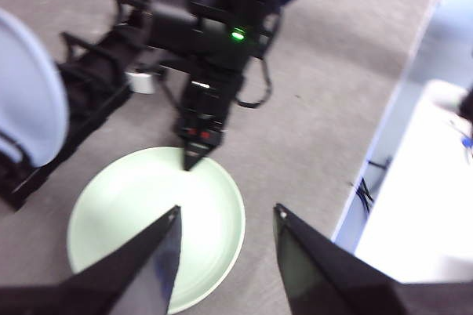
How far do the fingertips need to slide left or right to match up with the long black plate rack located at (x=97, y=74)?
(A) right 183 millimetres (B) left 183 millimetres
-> (B) left 183 millimetres
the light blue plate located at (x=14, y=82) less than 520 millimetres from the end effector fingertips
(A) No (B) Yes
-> (B) Yes
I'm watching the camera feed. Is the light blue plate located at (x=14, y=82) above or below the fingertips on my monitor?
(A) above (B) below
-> (A) above
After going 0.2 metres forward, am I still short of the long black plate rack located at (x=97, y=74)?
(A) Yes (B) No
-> (A) Yes
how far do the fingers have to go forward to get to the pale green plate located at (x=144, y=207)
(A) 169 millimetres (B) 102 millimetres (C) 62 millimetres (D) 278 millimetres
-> (D) 278 millimetres
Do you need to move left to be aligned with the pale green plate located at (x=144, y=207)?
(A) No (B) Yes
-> (B) Yes
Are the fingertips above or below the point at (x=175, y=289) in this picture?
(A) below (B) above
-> (B) above
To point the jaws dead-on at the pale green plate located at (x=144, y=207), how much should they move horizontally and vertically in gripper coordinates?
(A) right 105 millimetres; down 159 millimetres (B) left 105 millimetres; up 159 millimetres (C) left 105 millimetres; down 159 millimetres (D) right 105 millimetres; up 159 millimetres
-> (C) left 105 millimetres; down 159 millimetres
